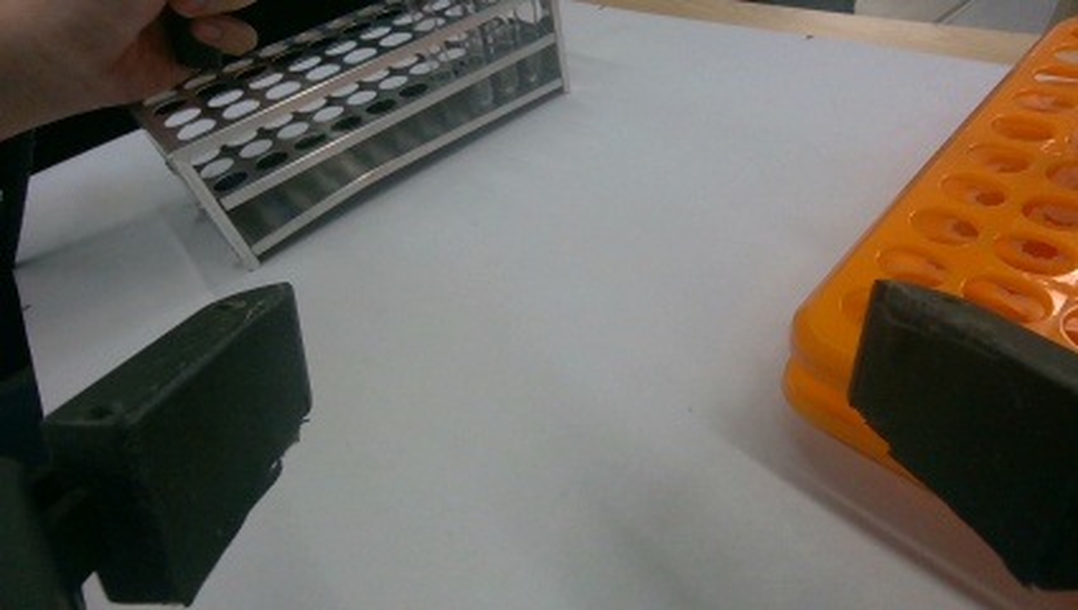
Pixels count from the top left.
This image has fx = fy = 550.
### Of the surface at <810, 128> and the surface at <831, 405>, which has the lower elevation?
The surface at <810, 128>.

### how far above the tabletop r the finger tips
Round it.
3 inches.

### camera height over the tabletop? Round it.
7 inches.

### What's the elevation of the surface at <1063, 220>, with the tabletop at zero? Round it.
2 inches.

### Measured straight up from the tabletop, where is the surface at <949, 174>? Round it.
2 inches.

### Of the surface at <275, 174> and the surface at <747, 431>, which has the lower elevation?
The surface at <747, 431>.

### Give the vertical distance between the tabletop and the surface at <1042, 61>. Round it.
2 inches.

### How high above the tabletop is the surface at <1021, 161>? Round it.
2 inches.

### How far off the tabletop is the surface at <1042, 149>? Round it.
2 inches.

